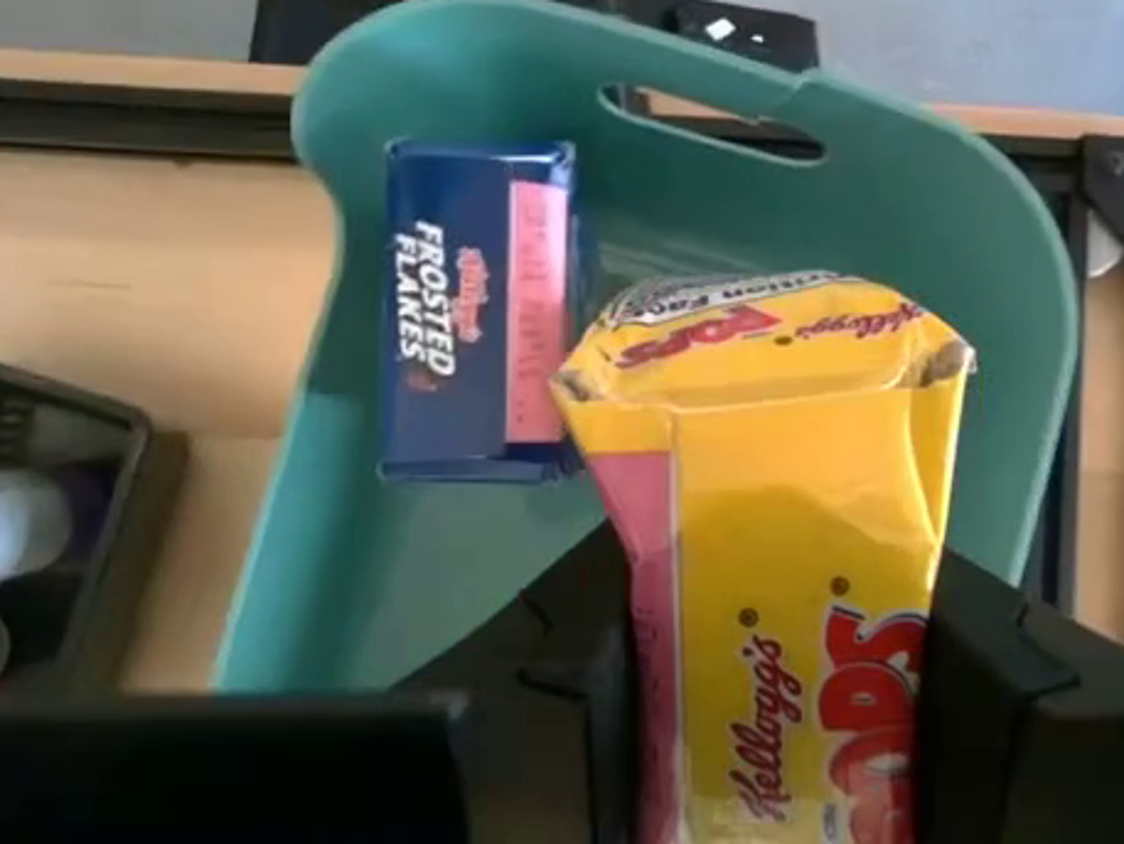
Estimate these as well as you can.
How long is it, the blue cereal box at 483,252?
It's 71 millimeters long.
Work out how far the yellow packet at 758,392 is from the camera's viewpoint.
Approximately 74 millimeters.
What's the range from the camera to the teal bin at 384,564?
Estimated at 264 millimeters.
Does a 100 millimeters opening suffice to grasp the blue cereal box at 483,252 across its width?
Yes
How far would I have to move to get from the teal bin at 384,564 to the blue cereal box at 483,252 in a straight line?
Looks like 140 millimeters.
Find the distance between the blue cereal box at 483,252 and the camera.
About 169 millimeters from the camera.
